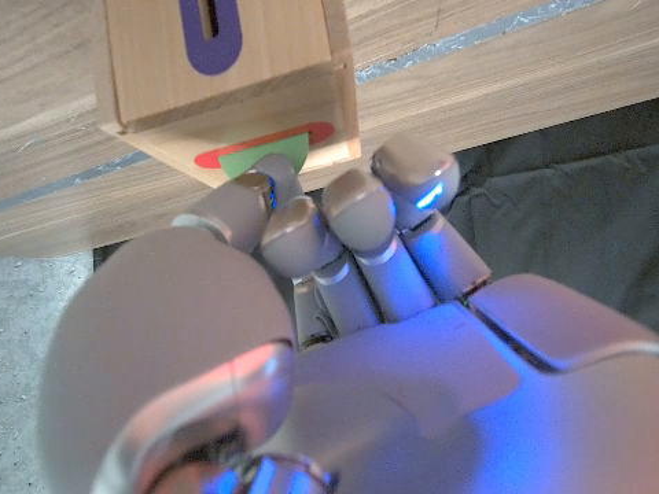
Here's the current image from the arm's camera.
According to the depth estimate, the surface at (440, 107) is thirteen inches from the camera.
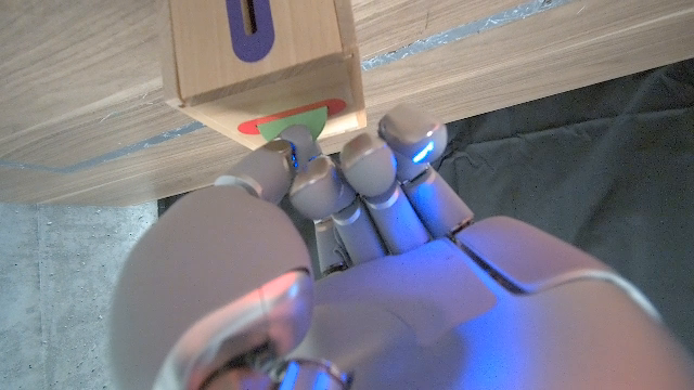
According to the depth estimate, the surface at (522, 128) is nineteen inches from the camera.
